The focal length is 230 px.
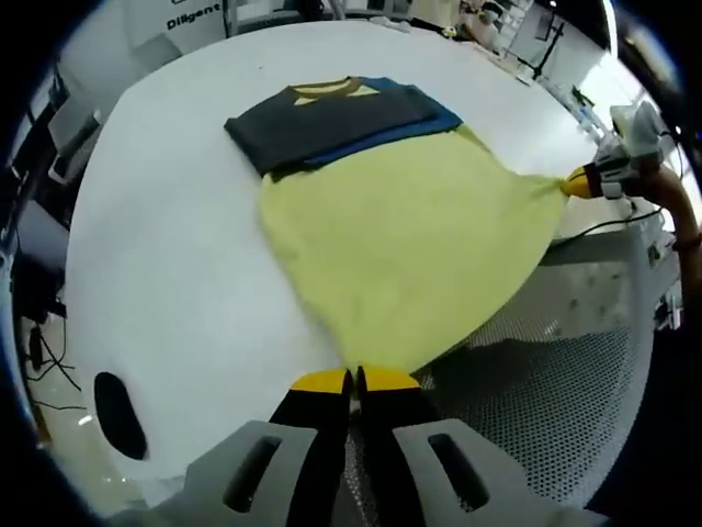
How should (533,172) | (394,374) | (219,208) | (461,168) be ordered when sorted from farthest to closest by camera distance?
(533,172)
(461,168)
(219,208)
(394,374)

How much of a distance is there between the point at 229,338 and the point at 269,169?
0.571 feet

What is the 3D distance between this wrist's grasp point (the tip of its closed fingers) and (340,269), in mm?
85

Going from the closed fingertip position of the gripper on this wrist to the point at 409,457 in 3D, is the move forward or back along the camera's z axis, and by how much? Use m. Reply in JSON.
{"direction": "back", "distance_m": 0.079}

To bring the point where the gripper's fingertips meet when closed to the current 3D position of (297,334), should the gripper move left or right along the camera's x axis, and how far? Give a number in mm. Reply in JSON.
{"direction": "left", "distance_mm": 45}

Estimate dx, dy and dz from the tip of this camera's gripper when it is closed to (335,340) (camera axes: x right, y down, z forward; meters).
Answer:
(-0.015, 0.012, 0.057)

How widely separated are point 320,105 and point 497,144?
315 millimetres

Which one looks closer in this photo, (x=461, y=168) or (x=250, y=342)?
(x=250, y=342)

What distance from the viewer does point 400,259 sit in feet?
0.66

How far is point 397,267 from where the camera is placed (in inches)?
7.76

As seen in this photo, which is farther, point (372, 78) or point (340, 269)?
point (372, 78)

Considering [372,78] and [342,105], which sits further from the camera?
[372,78]

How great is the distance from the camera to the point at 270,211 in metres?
0.21

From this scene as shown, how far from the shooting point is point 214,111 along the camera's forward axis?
27.4 centimetres

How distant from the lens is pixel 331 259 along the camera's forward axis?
199 mm

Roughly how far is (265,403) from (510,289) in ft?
0.82

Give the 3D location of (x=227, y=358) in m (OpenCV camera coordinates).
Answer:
(-0.109, 0.080, 0.163)

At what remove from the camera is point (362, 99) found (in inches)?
12.00

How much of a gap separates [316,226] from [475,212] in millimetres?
178

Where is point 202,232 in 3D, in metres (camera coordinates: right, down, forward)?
(-0.158, -0.032, 0.200)

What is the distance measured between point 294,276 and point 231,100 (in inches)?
13.77

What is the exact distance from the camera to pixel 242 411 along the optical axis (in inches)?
5.86

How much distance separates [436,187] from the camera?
249 mm

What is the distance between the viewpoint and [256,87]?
309mm

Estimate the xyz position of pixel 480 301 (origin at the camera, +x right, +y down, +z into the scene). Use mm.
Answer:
(113, 34, 189)

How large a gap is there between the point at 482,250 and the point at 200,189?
0.32 m

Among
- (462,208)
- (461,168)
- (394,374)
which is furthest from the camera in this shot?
(461,168)
